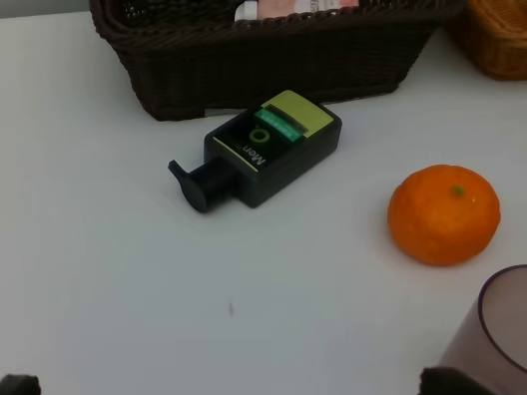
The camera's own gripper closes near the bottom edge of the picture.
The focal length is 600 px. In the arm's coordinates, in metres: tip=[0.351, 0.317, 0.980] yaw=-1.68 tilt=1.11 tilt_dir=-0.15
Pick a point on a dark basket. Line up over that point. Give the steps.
Dark basket: at (193, 62)
Spot straight below the gripper: below the picture
Gap right in the picture: about -0.004 m
Gap up in the picture: about 0.358 m
Picture right, in the arm's axes = (cos(yaw), sin(yaw)) = (cos(-1.68), sin(-1.68)) = (-0.109, -0.994)
Picture up, in the arm's axes = (-sin(yaw), cos(yaw)) = (0.994, -0.109)
Move = gap right * picture right + gap up * picture up = -0.004 * (-0.109, -0.994) + 0.358 * (0.994, -0.109) = (0.356, -0.035) m
New position = tip + move = (0.351, 0.317) + (0.356, -0.035) = (0.707, 0.282) m
Distance to move = sqrt(0.356^2 + (-0.035)^2) = 0.358 m
Already lined up (within 0.02 m)? 0.358 >= 0.02, so no
